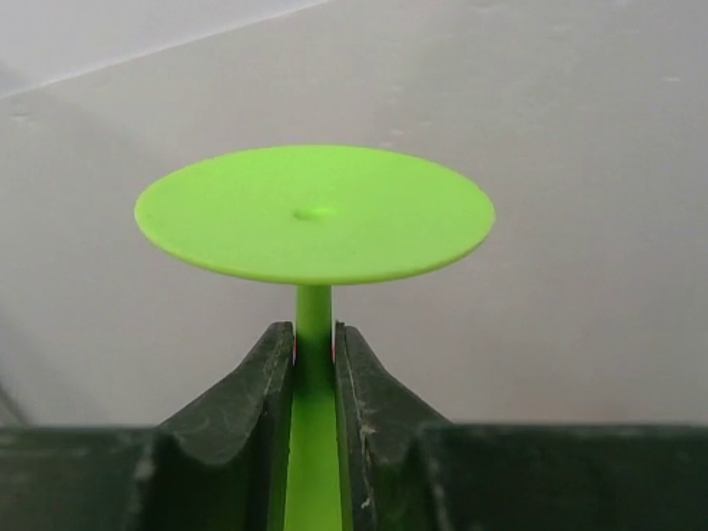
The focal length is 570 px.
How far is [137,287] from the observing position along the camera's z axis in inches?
26.46

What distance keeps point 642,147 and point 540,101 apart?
0.269ft

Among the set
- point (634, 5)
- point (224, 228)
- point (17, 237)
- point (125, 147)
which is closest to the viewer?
point (224, 228)

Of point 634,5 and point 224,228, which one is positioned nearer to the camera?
point 224,228

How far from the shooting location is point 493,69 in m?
0.43

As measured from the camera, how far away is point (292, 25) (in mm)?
452

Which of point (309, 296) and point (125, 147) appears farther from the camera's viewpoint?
point (125, 147)

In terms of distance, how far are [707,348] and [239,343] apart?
47.9 cm

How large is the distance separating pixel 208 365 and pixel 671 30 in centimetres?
58.8

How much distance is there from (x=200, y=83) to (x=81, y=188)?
212 mm

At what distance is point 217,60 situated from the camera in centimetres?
48.7

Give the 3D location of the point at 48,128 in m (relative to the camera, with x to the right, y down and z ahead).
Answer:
(-0.324, -0.145, 0.576)

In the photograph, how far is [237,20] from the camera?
1.516 ft

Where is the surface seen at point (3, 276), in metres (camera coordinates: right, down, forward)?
(-0.474, 0.015, 0.732)

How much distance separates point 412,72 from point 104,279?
1.503ft

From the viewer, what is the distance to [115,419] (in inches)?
33.39

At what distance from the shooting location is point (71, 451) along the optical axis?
0.03 meters

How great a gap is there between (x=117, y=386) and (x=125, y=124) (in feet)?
1.39

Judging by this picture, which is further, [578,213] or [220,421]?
[578,213]

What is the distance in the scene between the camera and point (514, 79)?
16.83 inches

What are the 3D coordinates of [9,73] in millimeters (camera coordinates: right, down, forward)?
(-353, -196, 553)

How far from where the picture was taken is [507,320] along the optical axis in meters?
0.55

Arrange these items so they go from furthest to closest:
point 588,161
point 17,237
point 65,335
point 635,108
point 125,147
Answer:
point 65,335 → point 17,237 → point 125,147 → point 588,161 → point 635,108
